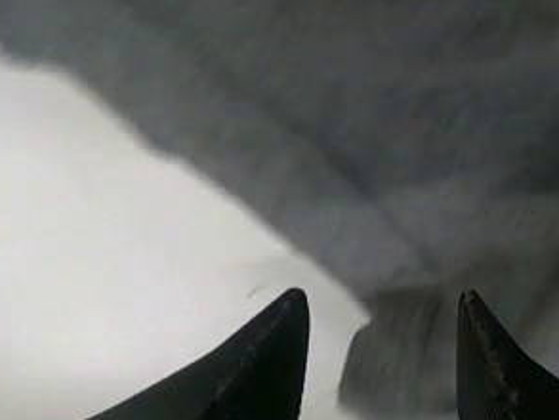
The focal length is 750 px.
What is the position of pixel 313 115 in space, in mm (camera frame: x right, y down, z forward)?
(8, -20, 160)

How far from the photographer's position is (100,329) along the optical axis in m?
0.259

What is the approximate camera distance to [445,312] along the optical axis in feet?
0.691

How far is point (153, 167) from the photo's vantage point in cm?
18.3

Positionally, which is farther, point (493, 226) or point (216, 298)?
point (216, 298)

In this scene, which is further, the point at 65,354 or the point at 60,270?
the point at 65,354

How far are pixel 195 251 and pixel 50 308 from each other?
0.063m

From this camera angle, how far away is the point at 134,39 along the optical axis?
0.493 feet

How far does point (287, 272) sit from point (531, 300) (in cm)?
6.9

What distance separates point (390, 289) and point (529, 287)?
0.133 feet

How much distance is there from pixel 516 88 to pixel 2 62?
10.3cm

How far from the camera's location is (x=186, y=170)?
0.601ft

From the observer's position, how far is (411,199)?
0.582 ft

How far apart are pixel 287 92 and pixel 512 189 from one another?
0.056 m

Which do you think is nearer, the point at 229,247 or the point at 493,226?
the point at 493,226

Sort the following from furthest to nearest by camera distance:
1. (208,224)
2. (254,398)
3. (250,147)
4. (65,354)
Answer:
(65,354) → (208,224) → (250,147) → (254,398)

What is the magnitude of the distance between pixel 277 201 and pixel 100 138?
43 mm

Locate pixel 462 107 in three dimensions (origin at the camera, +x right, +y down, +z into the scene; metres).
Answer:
(0.037, -0.021, 0.151)

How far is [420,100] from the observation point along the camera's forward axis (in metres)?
0.151

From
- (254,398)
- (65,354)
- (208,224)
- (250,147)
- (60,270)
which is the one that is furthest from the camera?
(65,354)

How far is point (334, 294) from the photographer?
0.223 metres

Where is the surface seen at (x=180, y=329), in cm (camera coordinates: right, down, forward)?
(-3.1, 3.9, 25.3)

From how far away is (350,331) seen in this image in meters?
0.239
